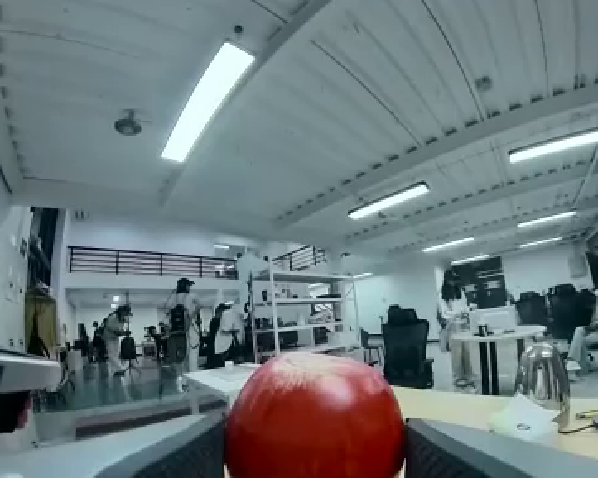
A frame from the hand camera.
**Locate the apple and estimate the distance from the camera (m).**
317,442, 0.06m

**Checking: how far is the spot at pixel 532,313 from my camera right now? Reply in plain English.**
Its depth is about 3.39m.

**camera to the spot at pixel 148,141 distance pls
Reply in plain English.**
It's about 2.27m away.

